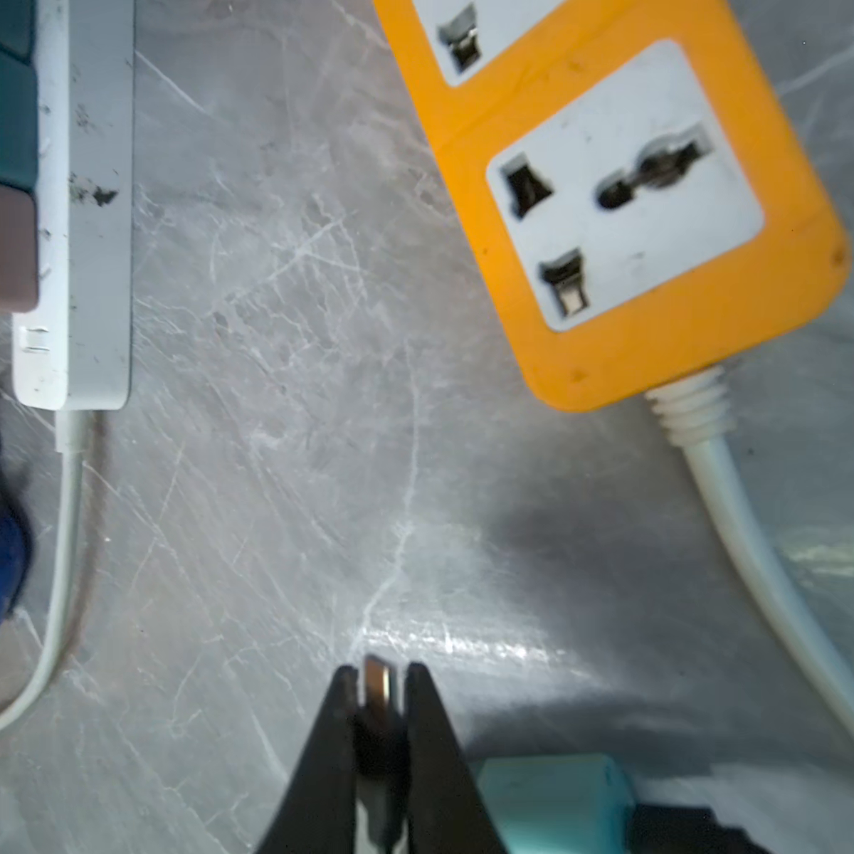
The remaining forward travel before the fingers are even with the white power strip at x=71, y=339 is 11 centimeters.
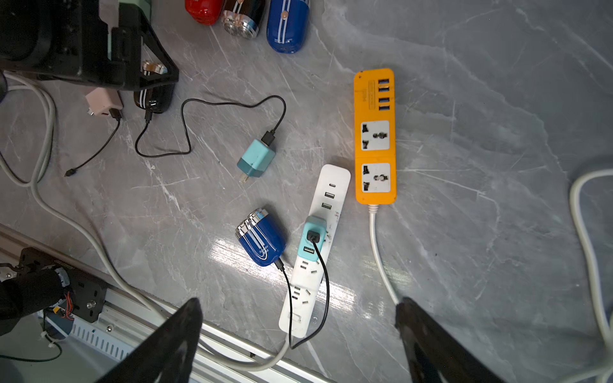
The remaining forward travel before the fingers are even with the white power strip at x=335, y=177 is 20 centimeters.
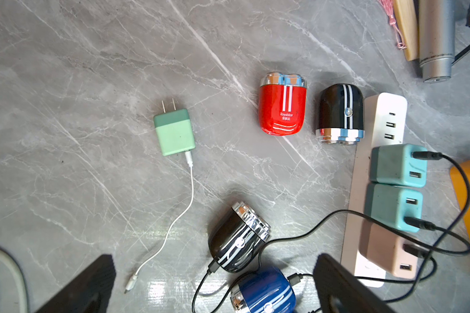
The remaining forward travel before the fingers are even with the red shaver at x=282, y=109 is 17 centimeters.
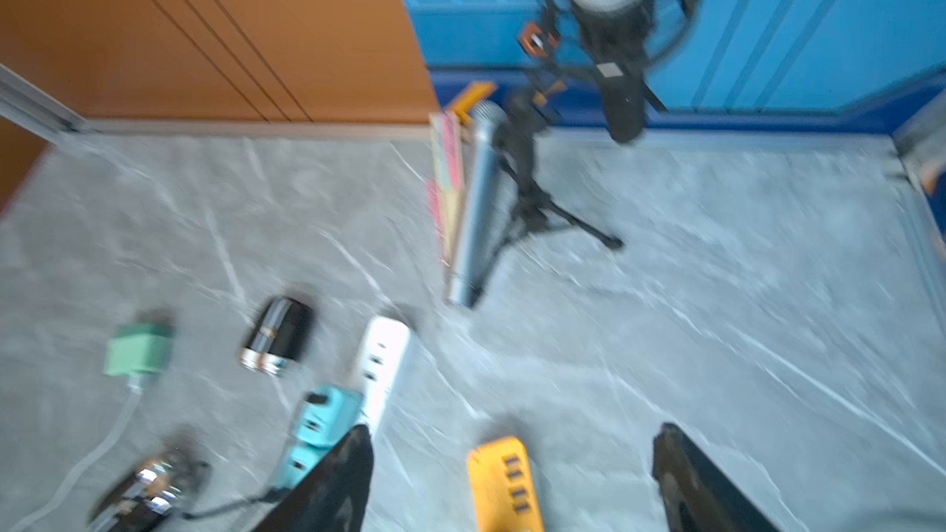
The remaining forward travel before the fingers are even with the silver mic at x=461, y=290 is 24 centimeters.
